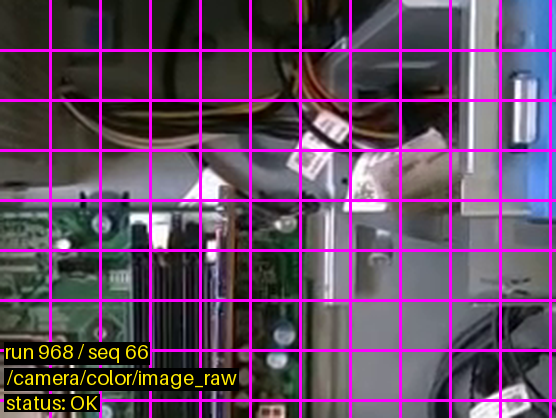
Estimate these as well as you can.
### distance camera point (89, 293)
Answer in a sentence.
Looking through the camera, point (89, 293) is about 317 mm away.

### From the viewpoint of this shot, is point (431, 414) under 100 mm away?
No

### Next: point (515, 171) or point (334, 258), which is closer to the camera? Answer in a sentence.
Looking at point (515, 171) and point (334, 258), the camera sits closer to point (515, 171).

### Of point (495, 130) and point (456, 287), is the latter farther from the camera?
Yes

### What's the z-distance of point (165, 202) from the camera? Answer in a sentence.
Point (165, 202) is at a depth of 327 mm.

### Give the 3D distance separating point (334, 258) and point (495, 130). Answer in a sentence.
The straight-line distance between point (334, 258) and point (495, 130) is 159 mm.

